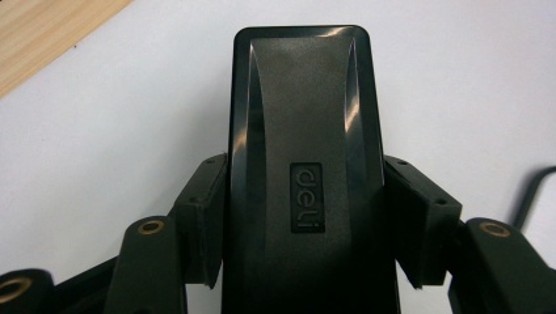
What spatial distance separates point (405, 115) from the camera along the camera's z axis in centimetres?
16.1

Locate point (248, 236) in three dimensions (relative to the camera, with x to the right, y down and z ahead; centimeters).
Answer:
(-0.8, 2.1, 7.6)

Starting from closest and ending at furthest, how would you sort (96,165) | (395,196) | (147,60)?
1. (395,196)
2. (96,165)
3. (147,60)

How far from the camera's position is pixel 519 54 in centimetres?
18.0

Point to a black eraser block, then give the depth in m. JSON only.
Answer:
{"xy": [304, 162], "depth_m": 0.082}

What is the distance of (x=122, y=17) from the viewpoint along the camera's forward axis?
18.3cm

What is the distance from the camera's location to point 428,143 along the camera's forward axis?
15.5 cm

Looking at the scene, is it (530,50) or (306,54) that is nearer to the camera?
(306,54)

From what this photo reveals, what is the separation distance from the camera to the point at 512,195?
0.145 m

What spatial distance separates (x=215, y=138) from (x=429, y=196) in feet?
0.369

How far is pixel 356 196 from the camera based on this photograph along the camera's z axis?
7.9 centimetres

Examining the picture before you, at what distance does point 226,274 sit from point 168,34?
6.27 inches

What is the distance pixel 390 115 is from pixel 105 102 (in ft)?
0.527

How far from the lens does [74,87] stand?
0.162 metres

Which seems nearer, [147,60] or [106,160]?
[106,160]

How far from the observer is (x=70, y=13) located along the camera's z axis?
179mm

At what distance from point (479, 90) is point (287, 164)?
15.2cm

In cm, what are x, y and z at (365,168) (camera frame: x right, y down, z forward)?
(2.5, 0.3, 8.1)
